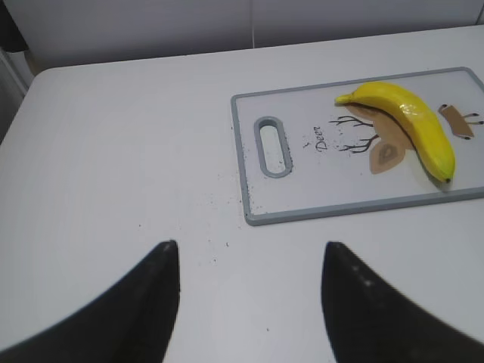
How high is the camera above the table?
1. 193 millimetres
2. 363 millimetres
2
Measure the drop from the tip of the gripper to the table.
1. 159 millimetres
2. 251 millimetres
2
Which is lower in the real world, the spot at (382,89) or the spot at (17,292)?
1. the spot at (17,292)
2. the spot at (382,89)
1
